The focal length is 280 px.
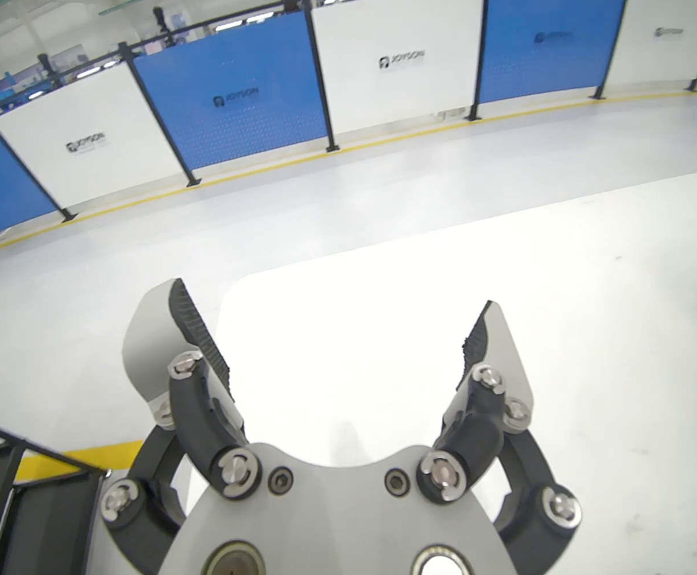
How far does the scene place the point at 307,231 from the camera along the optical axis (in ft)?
5.468

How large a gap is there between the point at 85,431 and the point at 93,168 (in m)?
2.112

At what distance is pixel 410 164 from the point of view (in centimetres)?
212.2

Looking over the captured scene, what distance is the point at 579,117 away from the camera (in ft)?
7.783

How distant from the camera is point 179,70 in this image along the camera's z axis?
6.143ft

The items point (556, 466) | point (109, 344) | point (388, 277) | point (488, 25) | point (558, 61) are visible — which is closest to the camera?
point (556, 466)

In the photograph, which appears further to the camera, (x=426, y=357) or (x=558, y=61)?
(x=558, y=61)

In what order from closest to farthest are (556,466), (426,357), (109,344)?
(556,466) < (426,357) < (109,344)

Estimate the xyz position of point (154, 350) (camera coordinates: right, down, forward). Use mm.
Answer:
(-66, 21, 88)

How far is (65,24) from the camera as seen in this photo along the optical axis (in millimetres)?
2233

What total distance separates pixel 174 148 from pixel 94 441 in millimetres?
2175

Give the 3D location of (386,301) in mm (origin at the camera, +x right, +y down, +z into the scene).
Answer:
(50, 19, 371)

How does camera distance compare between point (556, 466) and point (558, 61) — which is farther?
point (558, 61)

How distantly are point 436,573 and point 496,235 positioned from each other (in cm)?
45.0

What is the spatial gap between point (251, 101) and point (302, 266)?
2.333m

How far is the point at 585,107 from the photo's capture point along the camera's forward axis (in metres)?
2.538

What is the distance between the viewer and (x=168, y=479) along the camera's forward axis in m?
0.076

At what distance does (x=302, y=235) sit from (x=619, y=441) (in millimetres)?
1578

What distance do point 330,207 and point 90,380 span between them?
1.574m

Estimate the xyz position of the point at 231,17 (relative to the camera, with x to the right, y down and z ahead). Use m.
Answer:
(-0.900, -2.085, 1.960)

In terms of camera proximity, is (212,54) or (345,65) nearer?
(212,54)

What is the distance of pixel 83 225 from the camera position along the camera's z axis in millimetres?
2181

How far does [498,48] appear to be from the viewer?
2.213m
